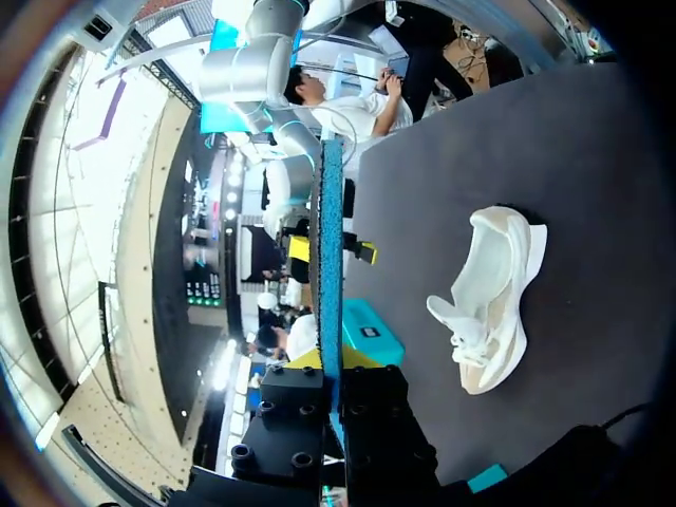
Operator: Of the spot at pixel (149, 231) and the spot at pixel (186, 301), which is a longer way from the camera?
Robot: spot at pixel (186, 301)
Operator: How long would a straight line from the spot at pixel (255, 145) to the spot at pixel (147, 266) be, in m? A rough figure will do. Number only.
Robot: 4.3
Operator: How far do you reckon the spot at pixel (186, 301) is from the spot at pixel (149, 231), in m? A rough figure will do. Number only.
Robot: 2.6
